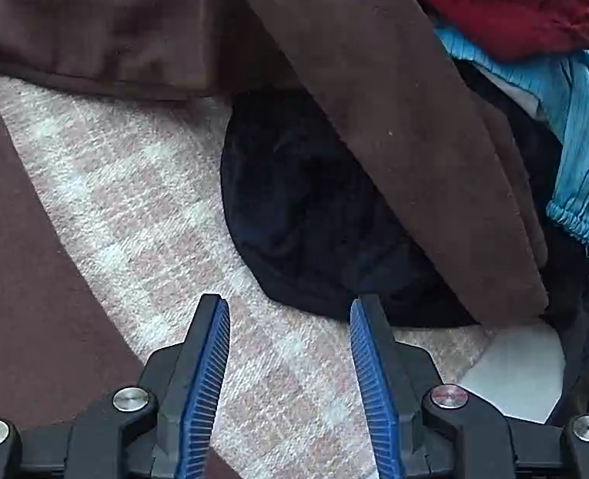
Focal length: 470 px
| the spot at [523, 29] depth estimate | 0.191 metres. |
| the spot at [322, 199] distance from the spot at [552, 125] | 0.132 metres. |
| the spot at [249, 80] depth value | 0.225 metres. |
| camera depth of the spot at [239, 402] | 0.201 metres. |
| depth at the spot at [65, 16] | 0.206 metres. |
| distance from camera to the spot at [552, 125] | 0.223 metres. |
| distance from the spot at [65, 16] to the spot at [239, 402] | 0.208 metres. |
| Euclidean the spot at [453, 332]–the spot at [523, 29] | 0.165 metres. |
